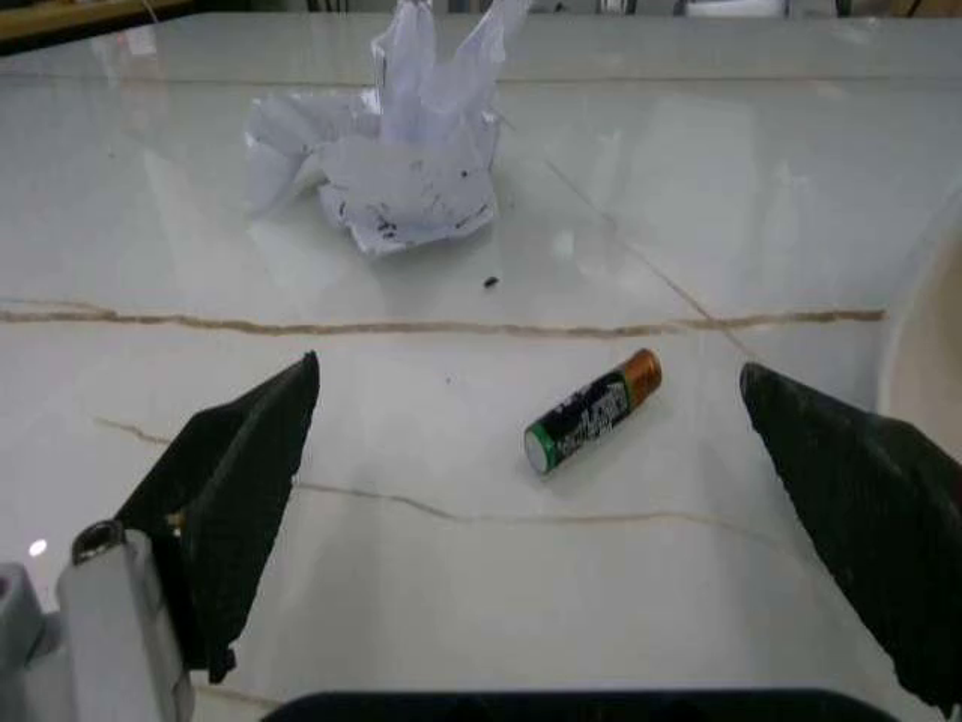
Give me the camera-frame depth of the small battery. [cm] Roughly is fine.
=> 13 cm, roughly.
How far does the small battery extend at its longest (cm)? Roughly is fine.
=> 5 cm or so.
